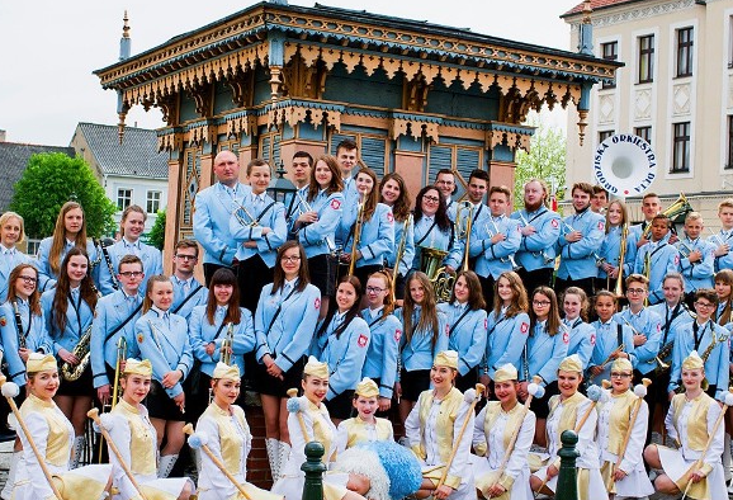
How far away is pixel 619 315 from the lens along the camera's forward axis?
1057 centimetres

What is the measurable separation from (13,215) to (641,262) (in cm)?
668

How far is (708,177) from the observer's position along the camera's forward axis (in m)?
42.3

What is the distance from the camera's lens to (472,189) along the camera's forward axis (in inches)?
455

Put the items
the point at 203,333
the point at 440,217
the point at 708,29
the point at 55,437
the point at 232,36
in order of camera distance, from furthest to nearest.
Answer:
the point at 708,29 > the point at 232,36 > the point at 440,217 > the point at 203,333 > the point at 55,437

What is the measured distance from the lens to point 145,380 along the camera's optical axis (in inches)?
303

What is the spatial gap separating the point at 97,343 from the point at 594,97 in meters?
39.7

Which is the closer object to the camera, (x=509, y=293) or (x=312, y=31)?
(x=509, y=293)

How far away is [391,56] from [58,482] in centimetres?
778

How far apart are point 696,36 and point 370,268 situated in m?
36.0

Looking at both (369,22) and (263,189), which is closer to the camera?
(263,189)

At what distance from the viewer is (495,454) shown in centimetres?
918

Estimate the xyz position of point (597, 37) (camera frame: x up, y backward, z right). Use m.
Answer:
(8.95, -46.95, 9.75)

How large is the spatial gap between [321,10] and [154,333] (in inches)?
245

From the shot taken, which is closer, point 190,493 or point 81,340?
point 190,493

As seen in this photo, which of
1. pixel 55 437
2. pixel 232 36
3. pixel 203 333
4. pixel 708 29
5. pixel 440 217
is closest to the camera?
pixel 55 437

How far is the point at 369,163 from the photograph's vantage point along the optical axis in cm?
1424

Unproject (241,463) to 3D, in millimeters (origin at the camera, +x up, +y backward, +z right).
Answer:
(-1545, -7938, -903)

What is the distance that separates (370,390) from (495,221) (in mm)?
3558

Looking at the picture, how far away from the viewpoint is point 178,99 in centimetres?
1632

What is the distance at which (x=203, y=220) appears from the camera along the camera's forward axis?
994cm

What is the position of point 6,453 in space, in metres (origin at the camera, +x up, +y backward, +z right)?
(-2.06, -11.07, -3.64)

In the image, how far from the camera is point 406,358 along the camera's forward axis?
976cm
